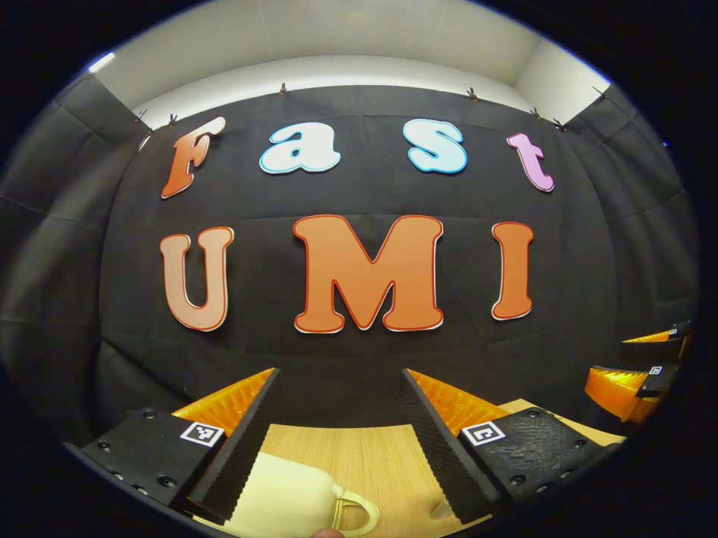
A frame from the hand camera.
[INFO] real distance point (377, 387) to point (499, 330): 29.8 cm.
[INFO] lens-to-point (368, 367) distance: 44.2 cm.
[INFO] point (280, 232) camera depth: 44.6 cm.
